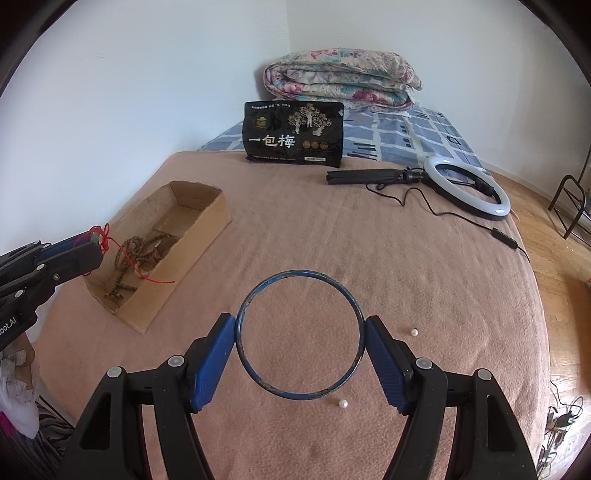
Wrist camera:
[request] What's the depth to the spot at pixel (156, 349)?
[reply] Approximately 24.2cm
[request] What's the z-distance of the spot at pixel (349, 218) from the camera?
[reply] Approximately 37.2cm
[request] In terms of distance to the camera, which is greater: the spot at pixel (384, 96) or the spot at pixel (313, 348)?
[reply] The spot at pixel (384, 96)
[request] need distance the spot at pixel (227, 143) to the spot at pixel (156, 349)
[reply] Approximately 67.6cm
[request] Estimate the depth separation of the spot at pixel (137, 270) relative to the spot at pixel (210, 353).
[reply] Approximately 23.3cm
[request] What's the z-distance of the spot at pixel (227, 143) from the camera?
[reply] Approximately 68.1cm
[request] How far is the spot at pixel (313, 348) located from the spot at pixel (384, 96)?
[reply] Approximately 108.0cm
